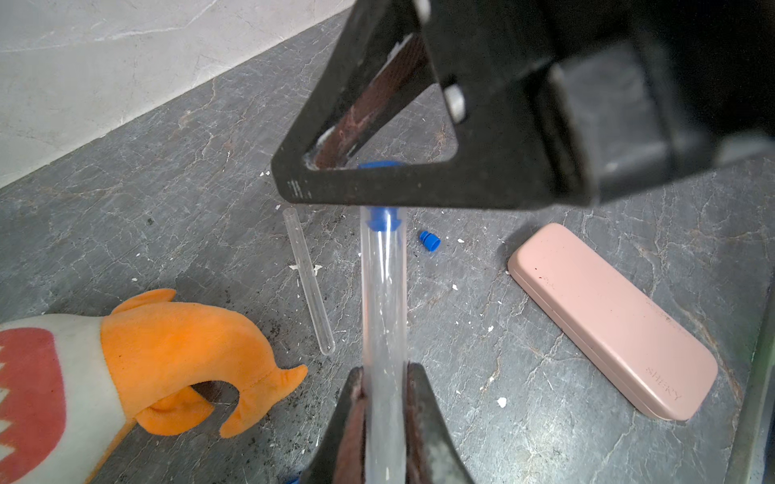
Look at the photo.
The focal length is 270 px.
Query: the pink case seen at column 660, row 367, width
Result: The pink case seen at column 660, row 367: about 0.072 m.
Query: Next: the orange shark plush seen at column 93, row 375 or the blue stopper seen at column 429, row 239, which is closer to the camera?
Result: The orange shark plush is closer.
